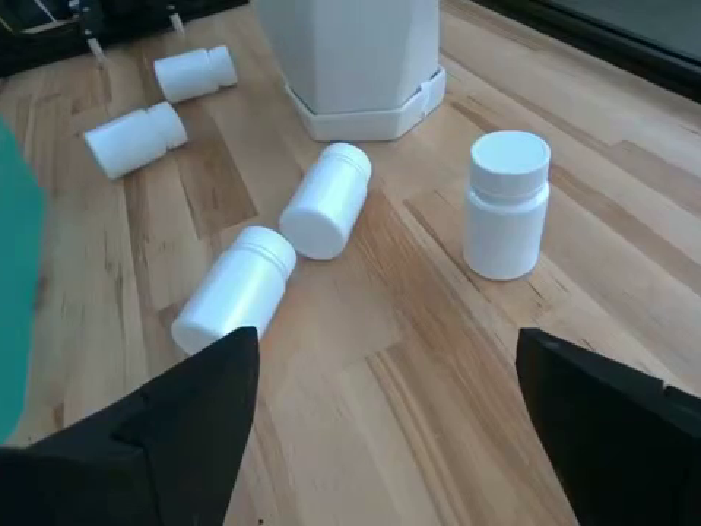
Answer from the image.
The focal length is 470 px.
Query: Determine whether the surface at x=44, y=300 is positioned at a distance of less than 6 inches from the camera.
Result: No
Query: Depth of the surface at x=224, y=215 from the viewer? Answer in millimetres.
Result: 331 millimetres
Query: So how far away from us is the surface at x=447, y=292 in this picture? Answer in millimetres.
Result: 257 millimetres
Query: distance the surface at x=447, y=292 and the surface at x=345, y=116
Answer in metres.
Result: 0.172 metres
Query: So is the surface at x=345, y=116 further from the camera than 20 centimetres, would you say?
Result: Yes
